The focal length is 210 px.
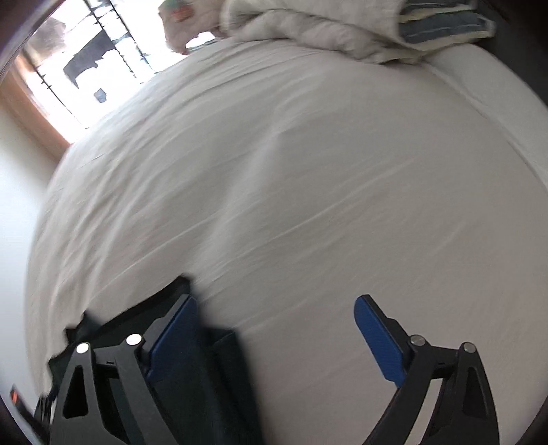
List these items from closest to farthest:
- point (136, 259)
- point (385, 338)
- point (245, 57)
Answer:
point (385, 338)
point (136, 259)
point (245, 57)

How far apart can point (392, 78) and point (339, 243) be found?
0.44 meters

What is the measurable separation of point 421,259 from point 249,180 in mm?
220

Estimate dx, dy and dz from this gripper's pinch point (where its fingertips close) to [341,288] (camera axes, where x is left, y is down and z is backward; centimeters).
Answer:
(-6.1, 1.0, -5.6)

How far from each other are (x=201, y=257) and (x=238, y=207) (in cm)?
7.2

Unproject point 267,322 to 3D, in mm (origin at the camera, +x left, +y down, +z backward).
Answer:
(6, 77, -184)

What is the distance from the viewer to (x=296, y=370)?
0.16 metres

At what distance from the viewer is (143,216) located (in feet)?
0.90

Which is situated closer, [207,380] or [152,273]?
[207,380]

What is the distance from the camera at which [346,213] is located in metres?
0.21

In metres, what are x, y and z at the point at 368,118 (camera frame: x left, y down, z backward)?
(-0.149, -0.190, -0.275)

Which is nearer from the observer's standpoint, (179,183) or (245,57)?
(179,183)

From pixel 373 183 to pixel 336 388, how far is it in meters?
0.22

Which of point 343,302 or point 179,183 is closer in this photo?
point 343,302

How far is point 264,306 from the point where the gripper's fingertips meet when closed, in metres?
0.07

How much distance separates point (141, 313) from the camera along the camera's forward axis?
0.620ft

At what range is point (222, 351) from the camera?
0.17 metres

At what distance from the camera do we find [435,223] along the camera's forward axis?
189mm

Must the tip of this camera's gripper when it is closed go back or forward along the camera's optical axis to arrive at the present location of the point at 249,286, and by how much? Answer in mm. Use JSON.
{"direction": "forward", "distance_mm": 72}

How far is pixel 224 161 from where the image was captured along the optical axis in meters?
0.28

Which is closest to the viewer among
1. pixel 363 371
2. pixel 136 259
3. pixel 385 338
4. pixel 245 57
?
pixel 385 338

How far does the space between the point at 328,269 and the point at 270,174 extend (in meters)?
0.14

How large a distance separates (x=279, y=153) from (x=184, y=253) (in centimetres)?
17.7

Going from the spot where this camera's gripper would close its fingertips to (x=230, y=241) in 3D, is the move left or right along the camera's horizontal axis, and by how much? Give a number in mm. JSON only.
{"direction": "left", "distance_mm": 49}

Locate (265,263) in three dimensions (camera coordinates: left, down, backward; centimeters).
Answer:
(0.9, 2.5, -20.9)

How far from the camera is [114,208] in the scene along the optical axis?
30.1 centimetres

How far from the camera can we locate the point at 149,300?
7.68 inches
